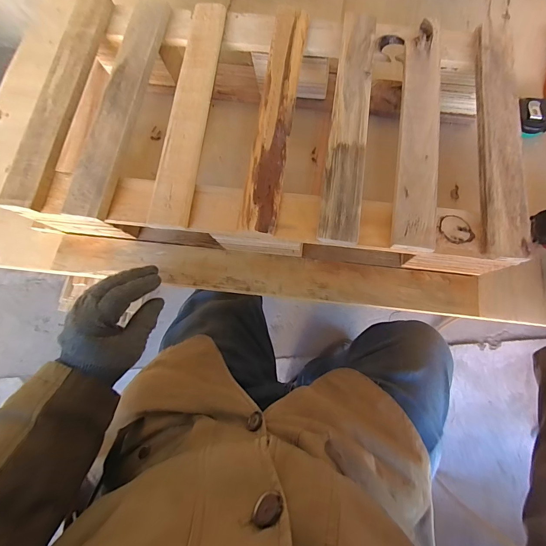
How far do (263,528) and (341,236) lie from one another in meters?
0.264

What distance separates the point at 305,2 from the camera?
1.987 ft

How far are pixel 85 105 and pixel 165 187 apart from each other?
0.201 m

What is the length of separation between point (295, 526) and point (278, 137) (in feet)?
1.260

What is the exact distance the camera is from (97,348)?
1.211 feet

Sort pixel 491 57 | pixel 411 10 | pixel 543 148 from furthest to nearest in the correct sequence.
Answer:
pixel 411 10, pixel 543 148, pixel 491 57

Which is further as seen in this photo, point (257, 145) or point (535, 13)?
point (535, 13)

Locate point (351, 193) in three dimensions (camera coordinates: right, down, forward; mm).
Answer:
(98, -100, 375)

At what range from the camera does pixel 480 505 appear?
2.974ft

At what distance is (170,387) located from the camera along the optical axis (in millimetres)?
496

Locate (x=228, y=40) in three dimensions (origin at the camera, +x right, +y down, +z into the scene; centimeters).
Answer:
(-6.5, -35.2, 45.7)

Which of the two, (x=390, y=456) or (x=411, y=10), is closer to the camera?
(x=390, y=456)

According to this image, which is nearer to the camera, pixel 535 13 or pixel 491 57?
pixel 491 57

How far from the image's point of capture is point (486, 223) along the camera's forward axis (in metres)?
0.355

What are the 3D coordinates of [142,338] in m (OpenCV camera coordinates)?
(-0.148, 0.073, 0.403)

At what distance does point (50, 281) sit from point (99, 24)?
99.9cm

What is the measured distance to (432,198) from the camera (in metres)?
0.365

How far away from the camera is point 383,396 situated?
1.739 ft

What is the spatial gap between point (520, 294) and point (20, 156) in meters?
0.732

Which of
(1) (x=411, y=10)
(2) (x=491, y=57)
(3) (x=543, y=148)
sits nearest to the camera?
(2) (x=491, y=57)

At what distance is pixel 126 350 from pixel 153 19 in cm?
46.0

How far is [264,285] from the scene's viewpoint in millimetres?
490

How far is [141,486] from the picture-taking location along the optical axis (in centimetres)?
30.0
